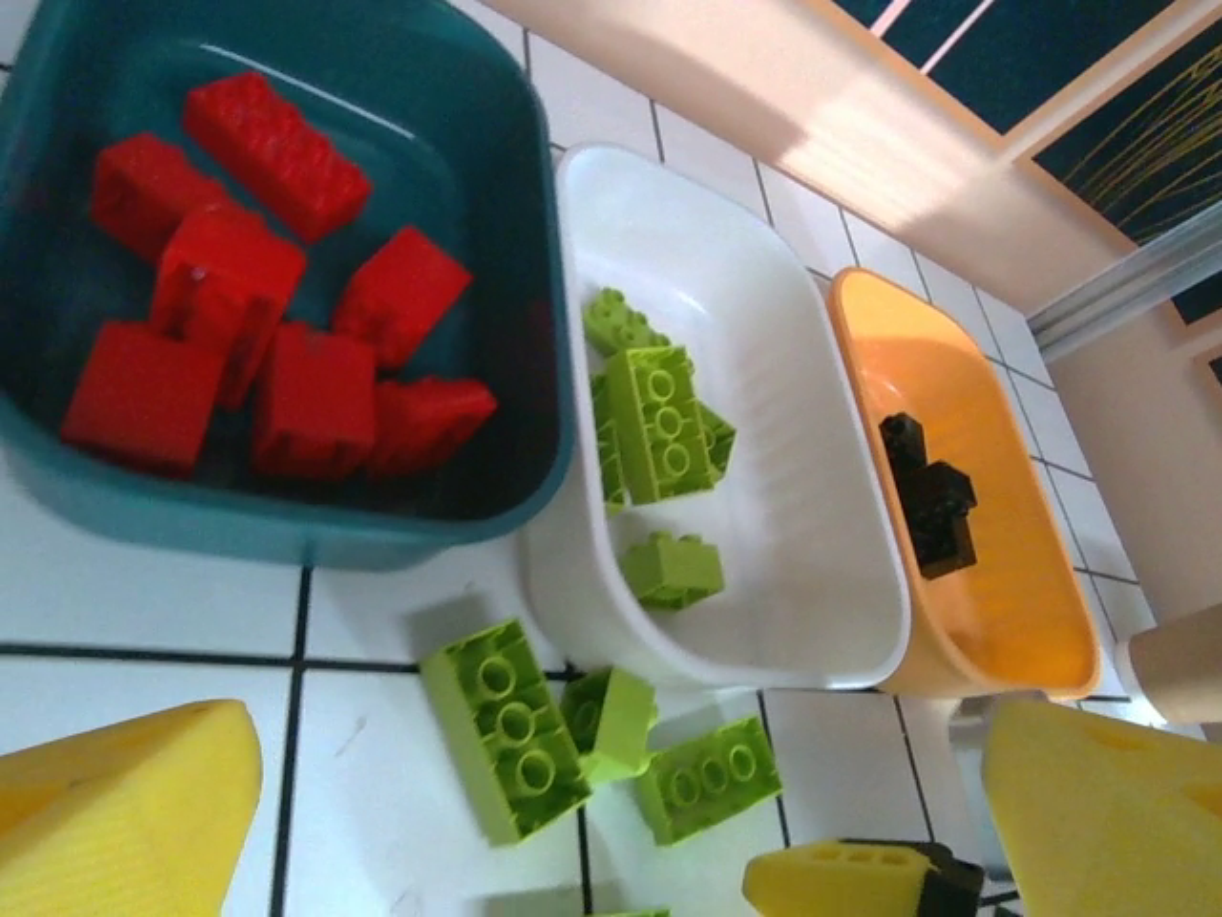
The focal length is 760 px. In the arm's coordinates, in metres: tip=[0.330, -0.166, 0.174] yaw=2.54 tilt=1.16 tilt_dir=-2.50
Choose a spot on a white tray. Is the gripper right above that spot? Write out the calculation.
White tray: at (812, 488)
Where the gripper would land: (263, 857)
Gap right in the picture ≈ 0.205 m
Gap up in the picture ≈ 0.171 m
Picture right, in the arm's axes = (cos(yaw), sin(yaw)) = (cos(2.54), sin(2.54)) = (-0.824, 0.566)
Picture up, in the arm's axes = (-sin(yaw), cos(yaw)) = (-0.566, -0.824)
Move = gap right · picture right + gap up · picture up = 0.205 · (-0.824, 0.566) + 0.171 · (-0.566, -0.824) = (-0.266, -0.025) m
Target = tip + move = (0.330, -0.166) + (-0.266, -0.025) = (0.064, -0.191) m
Length of the move = √((-0.266)² + (-0.025)²) = 0.267 m
Lined up (within 0.02 m)? 0.267 ≥ 0.02, so no
